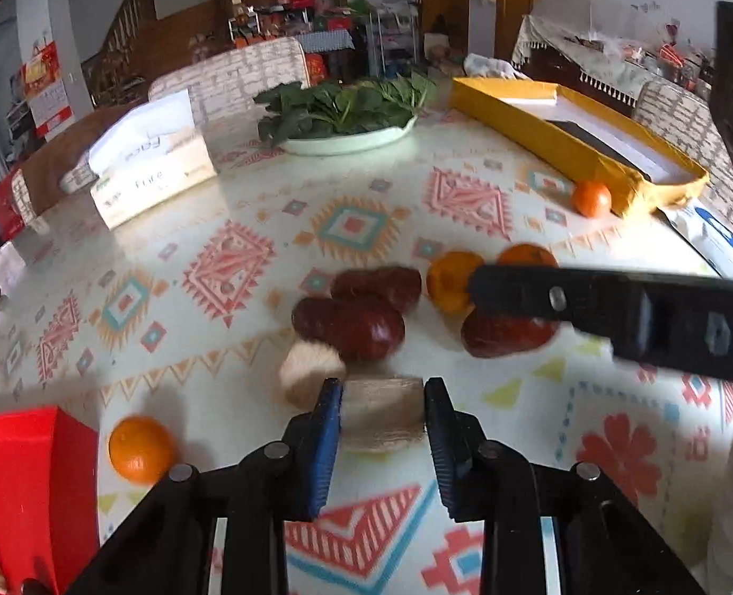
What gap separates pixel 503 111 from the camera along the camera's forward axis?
0.994 ft

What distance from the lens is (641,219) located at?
0.702ft

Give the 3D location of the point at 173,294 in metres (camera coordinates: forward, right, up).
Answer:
(0.199, -0.135, 0.003)

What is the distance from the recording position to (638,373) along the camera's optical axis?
12.8cm

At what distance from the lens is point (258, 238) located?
0.743 feet

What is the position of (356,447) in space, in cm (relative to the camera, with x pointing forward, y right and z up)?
(12.0, -0.5, -6.0)

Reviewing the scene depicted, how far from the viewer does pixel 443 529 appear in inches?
3.94

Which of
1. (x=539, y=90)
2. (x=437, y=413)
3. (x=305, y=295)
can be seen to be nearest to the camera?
(x=437, y=413)

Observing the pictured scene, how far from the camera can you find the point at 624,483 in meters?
0.094

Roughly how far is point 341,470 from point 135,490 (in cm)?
11.1

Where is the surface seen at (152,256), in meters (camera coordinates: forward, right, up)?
(0.231, -0.180, 0.035)

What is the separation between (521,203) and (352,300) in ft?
0.568

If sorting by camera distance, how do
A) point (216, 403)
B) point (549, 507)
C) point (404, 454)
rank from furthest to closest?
point (216, 403) → point (404, 454) → point (549, 507)

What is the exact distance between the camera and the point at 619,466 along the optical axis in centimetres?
10.0

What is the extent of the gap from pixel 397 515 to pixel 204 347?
133 millimetres

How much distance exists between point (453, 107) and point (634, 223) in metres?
0.303

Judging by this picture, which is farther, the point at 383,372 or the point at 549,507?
the point at 383,372

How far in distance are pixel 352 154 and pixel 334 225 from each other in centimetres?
12.2

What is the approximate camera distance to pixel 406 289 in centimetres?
15.3

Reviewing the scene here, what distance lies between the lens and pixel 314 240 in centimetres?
21.8

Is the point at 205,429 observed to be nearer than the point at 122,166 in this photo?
Yes

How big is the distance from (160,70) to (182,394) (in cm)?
389.5

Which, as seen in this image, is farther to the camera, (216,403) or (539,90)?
(539,90)
